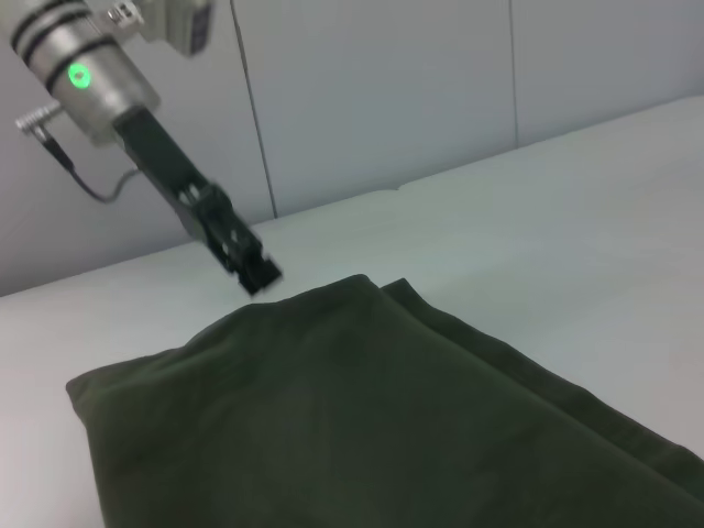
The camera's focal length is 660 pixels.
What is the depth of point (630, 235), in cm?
58.7
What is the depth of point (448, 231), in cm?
67.7
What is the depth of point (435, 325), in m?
0.48
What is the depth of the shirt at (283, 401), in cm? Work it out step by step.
Physical size ≈ 34.2 cm
Edges: (70, 401), (601, 401)
Apparent size = 601 − 70 = 531 px
Distance from the camera = focal length × physical size / apparent size = 660 × 34.2 / 531 = 42.5 cm
